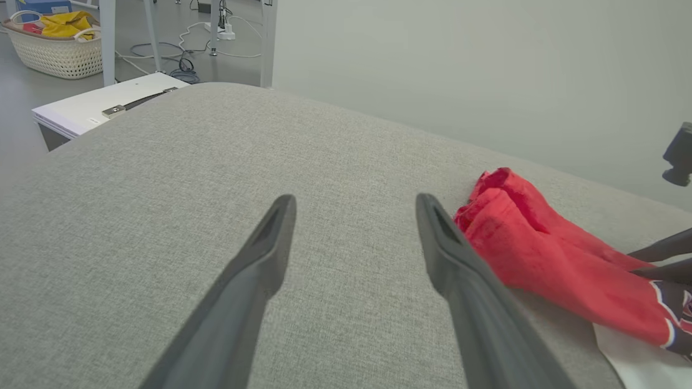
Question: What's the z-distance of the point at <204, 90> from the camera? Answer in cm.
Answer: Approximately 42.0 centimeters

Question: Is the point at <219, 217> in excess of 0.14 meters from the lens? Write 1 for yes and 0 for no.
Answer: 1

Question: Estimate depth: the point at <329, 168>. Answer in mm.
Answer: Approximately 309 millimeters

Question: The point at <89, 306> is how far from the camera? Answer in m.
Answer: Approximately 0.173 meters

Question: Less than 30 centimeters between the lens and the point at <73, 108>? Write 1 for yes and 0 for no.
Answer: 0

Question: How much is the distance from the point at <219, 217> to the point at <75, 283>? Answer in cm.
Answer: Approximately 9.5 centimeters

